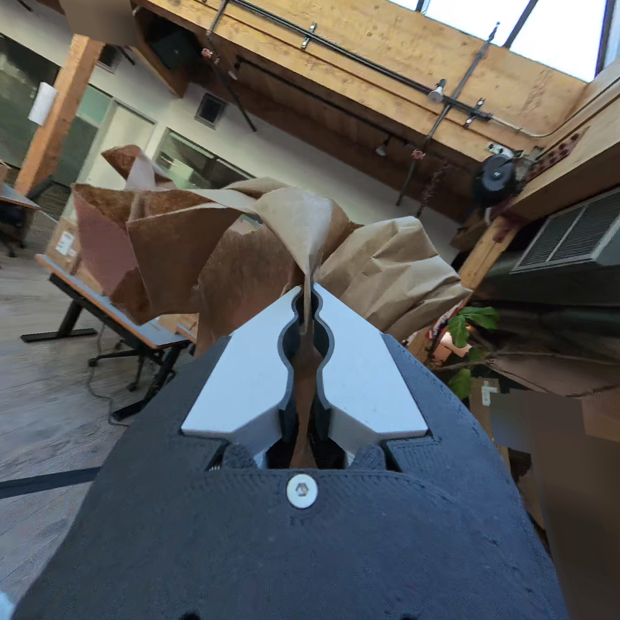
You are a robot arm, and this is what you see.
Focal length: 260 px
[INFO] range delta pixel 12,8 minus pixel 290,173: 0.71 metres
[INFO] camera range to pixel 310,86: 2.62 metres
[INFO] depth of pixel 585,266: 1.34 metres
[INFO] depth at pixel 5,542: 1.09 metres
[INFO] foreground pick, pixel 3,43 vs pixel 453,259: Pixel 453,259
